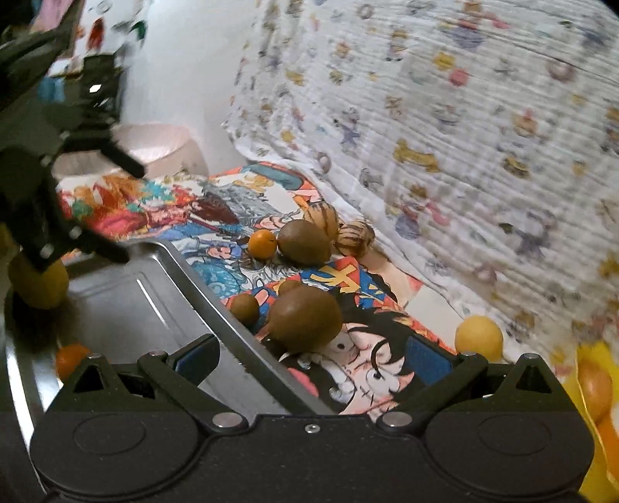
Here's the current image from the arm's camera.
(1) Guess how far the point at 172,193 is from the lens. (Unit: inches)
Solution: 14.7
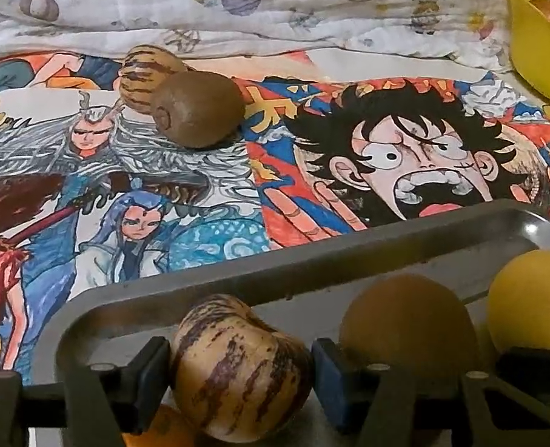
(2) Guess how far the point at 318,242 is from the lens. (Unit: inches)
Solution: 8.8
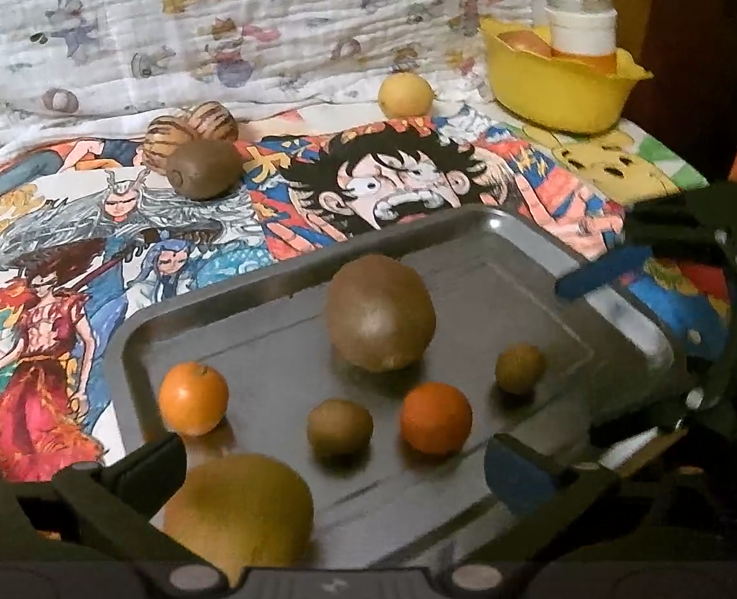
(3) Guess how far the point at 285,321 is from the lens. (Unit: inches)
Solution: 10.9
